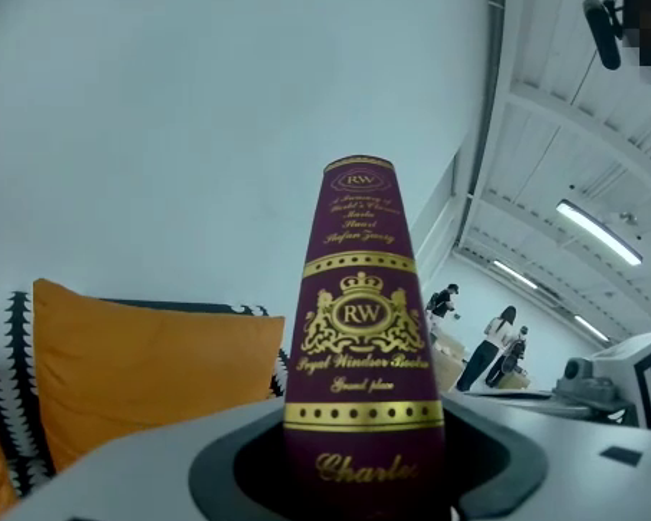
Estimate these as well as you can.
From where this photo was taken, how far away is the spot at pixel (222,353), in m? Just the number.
0.415
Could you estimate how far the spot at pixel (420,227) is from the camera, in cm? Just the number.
247.1
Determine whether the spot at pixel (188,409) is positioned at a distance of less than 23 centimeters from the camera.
no
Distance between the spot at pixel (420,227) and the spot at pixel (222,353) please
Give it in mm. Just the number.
2535
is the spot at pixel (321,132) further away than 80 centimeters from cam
no
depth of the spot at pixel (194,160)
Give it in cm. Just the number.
41.3
